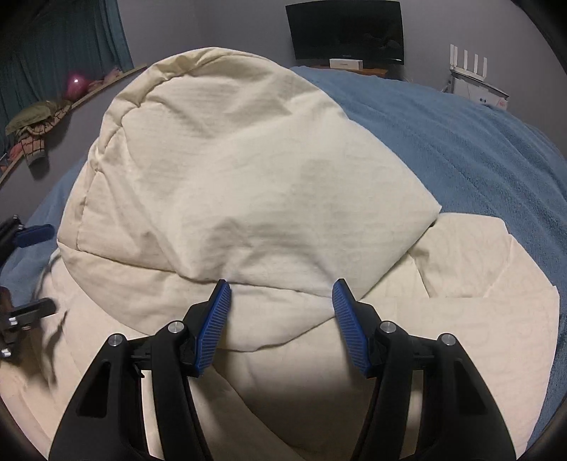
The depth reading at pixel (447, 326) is 9.6 cm.
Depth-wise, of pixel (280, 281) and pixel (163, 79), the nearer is pixel (280, 281).
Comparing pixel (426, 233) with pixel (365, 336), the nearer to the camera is pixel (365, 336).
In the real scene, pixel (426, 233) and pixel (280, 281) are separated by 11.0 cm, point to point.
